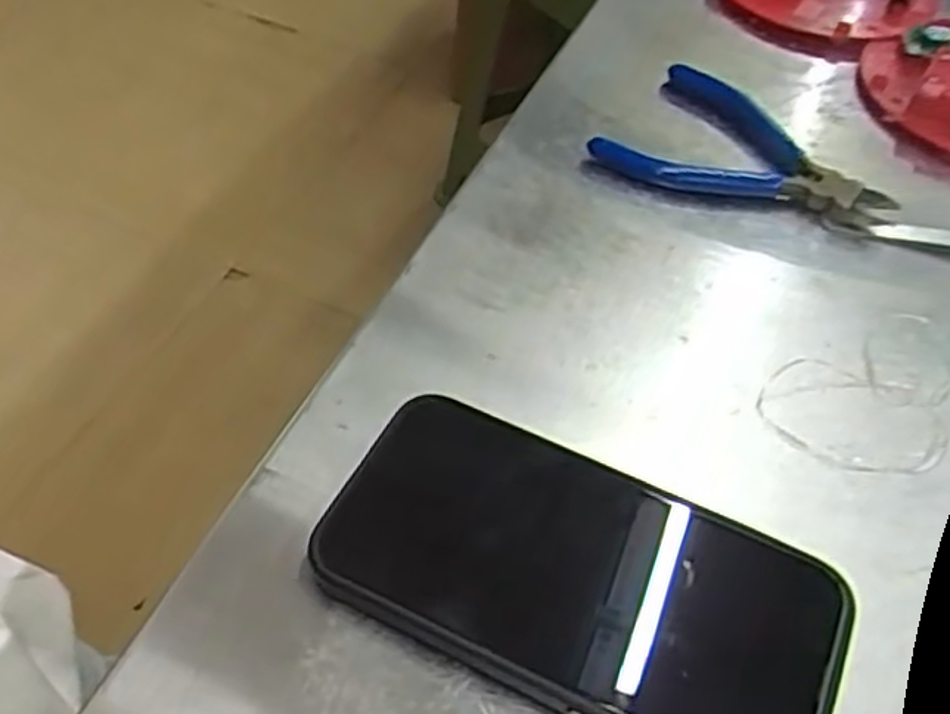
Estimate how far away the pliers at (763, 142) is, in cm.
42.2
